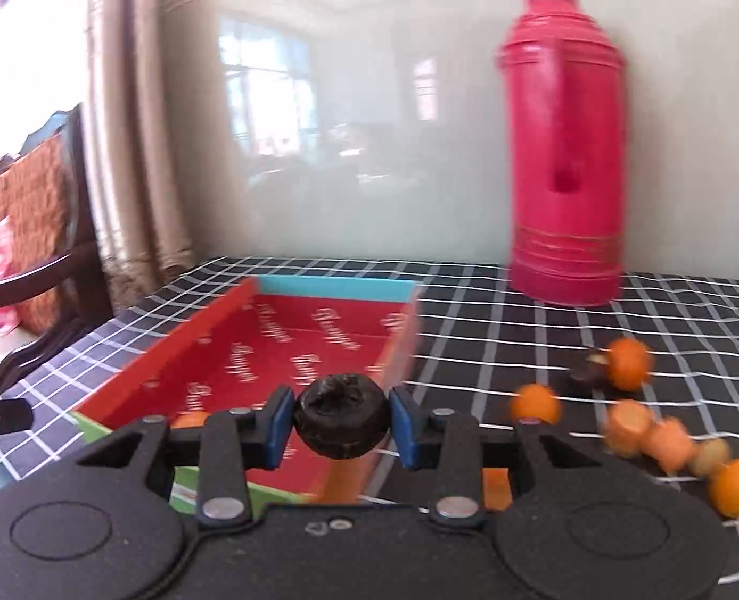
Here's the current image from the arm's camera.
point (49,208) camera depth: 64cm
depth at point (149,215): 62cm
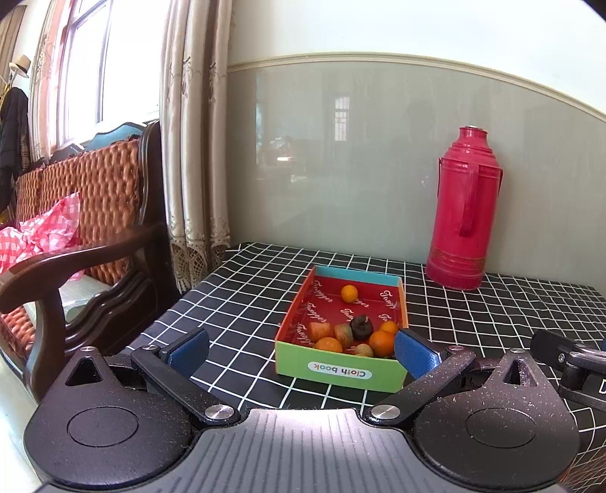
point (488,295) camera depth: 53cm
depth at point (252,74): 68cm
